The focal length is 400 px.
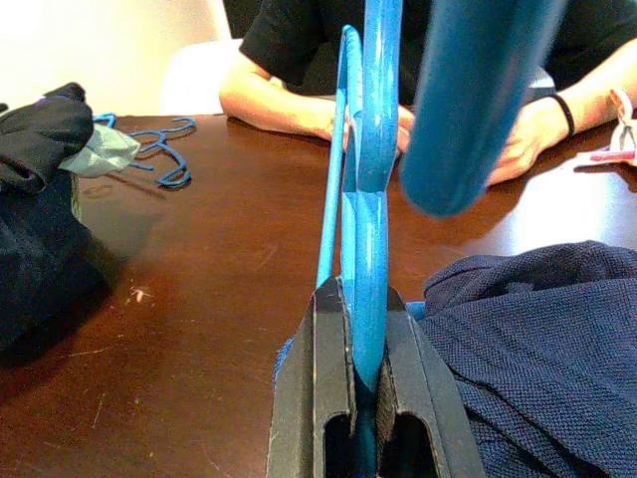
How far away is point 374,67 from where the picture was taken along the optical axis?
2.99 inches

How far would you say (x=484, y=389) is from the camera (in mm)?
102

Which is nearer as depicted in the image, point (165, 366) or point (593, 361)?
point (593, 361)

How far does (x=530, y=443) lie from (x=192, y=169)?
51.0cm

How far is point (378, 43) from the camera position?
7.6 centimetres

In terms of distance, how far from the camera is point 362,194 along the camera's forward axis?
7.8cm

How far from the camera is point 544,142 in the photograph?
1.400ft

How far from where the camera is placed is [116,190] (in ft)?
1.732

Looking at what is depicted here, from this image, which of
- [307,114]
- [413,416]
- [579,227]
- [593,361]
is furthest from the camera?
[307,114]

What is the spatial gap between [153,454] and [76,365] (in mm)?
108

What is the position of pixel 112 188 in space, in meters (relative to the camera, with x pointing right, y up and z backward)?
(-0.272, 0.057, -0.536)

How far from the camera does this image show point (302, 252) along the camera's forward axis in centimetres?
36.8

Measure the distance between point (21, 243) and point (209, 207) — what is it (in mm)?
192

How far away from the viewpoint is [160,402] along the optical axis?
0.263m

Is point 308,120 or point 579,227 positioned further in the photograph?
point 308,120

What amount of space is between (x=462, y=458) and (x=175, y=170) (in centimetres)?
52.4

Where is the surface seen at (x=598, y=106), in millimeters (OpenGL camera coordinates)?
(314, 141, -453)

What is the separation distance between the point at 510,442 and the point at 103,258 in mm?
407

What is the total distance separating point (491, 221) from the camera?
37.1 centimetres

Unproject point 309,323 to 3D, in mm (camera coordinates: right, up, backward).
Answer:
(-2, -19, -85)

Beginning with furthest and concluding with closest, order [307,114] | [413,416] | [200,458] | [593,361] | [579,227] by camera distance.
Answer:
[307,114] → [579,227] → [200,458] → [593,361] → [413,416]

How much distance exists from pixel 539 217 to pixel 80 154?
41.6 cm

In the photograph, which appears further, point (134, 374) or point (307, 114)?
point (307, 114)
